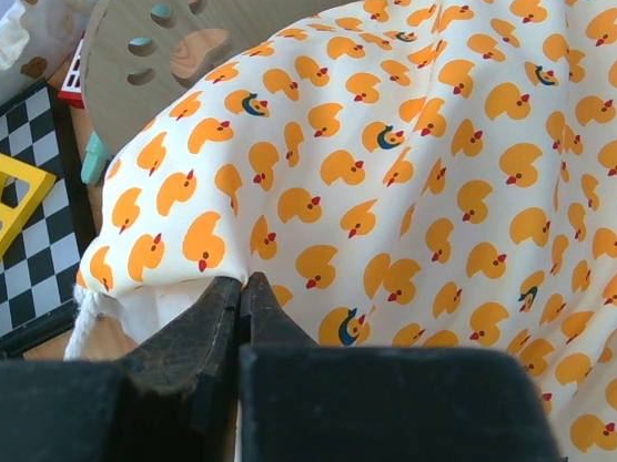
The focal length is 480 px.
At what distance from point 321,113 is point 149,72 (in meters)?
0.175

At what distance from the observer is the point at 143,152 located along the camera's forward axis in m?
0.165

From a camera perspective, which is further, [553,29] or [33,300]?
[33,300]

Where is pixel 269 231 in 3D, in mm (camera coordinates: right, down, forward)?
(-14, 0, 167)

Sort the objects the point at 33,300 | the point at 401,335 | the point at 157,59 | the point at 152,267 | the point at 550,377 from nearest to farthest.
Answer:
the point at 152,267
the point at 401,335
the point at 550,377
the point at 157,59
the point at 33,300

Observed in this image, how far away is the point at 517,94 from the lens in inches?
8.08

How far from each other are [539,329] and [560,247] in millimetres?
38

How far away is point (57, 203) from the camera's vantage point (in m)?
0.516

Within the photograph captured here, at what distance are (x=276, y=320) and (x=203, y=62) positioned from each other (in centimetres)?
27.7

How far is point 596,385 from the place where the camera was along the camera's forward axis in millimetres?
229

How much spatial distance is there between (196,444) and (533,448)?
0.134ft

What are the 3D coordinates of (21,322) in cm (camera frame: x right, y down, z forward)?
(-31.3, 10.1, 49.1)

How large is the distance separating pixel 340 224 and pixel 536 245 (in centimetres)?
8.7

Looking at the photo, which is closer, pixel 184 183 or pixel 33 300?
pixel 184 183

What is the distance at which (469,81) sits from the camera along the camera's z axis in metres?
0.197

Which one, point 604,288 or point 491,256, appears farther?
point 604,288

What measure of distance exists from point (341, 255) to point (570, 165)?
135mm

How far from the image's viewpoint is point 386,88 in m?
0.201

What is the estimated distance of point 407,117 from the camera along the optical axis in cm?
19.7

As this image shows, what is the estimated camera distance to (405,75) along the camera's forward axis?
209 millimetres

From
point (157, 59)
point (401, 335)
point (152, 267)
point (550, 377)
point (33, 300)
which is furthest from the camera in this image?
point (33, 300)

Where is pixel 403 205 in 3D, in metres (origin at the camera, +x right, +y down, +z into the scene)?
(0.035, -0.010, 0.183)

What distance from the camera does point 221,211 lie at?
0.144 meters
